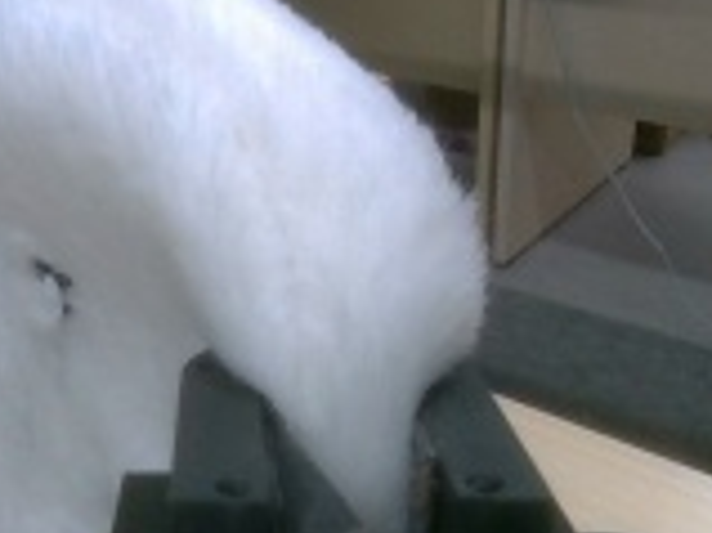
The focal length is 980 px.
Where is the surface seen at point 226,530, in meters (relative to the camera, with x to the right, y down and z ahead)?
(-0.010, 0.020, 0.071)

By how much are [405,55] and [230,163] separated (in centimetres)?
182.6

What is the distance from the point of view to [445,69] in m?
1.829

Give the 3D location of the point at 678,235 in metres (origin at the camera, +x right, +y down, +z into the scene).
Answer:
(0.624, -0.056, 2.021)

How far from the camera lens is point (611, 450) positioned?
469 mm

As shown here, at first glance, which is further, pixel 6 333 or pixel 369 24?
pixel 369 24

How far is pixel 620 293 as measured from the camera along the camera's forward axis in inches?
72.56

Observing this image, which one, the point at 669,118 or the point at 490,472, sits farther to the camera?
the point at 669,118

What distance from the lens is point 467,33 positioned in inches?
69.77

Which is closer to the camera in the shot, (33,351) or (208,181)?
(208,181)

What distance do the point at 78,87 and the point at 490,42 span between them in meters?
1.685

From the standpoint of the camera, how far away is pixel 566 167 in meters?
2.017

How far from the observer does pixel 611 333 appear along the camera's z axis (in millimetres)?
1751

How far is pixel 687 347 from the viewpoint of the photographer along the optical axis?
1.694 metres

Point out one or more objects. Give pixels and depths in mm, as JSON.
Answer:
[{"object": "cloth", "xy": [158, 172], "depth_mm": 86}]

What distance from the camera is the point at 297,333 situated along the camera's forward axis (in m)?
0.082

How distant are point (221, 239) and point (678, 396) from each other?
5.458 ft
